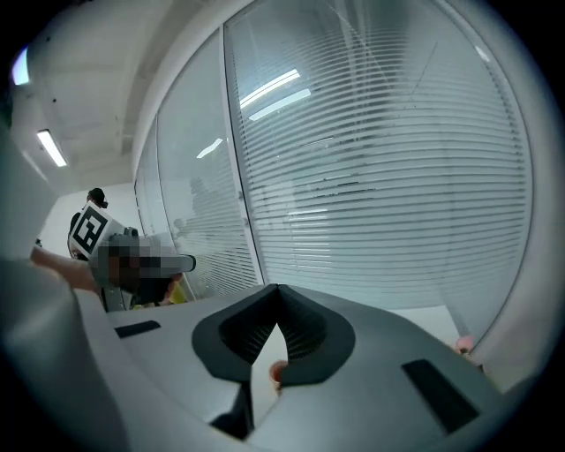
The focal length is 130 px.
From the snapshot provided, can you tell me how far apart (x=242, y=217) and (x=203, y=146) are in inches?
16.72

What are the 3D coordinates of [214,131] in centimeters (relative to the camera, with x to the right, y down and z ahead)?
(-30.6, -40.7, 49.5)

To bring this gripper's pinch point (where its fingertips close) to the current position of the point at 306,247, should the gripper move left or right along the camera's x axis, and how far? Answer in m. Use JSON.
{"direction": "right", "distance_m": 0.088}

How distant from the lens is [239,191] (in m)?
0.480

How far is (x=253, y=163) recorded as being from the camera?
44.8cm

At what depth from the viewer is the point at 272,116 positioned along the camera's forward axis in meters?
0.372

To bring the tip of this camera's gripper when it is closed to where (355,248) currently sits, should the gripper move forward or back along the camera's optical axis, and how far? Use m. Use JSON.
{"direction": "forward", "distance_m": 0.245}

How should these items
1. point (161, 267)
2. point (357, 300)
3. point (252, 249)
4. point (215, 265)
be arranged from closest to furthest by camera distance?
point (161, 267) → point (357, 300) → point (252, 249) → point (215, 265)

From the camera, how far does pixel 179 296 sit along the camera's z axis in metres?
1.250

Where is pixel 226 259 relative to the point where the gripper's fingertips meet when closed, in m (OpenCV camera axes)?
(-0.289, 0.149, 0.559)

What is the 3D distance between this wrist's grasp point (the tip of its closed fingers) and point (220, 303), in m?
0.048

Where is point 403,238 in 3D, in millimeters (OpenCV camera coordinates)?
(323, 47, 281)

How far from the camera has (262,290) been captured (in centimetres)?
9.3

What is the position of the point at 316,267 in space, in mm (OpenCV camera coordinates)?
(116, 154, 426)

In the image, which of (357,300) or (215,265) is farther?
(215,265)

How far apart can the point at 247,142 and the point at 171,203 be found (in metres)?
0.891

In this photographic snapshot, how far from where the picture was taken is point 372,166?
28.4 centimetres

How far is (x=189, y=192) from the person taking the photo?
70.2cm

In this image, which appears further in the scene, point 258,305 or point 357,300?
point 357,300

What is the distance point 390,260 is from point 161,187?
159.3 centimetres

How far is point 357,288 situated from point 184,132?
3.829 ft

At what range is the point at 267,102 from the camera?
36.4 cm

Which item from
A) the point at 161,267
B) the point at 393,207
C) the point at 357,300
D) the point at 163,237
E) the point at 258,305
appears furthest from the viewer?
the point at 163,237

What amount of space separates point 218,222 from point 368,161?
2.119 feet

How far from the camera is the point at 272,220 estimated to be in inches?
18.37

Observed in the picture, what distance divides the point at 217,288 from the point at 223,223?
54.0cm

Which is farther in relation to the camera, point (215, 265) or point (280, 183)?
point (215, 265)
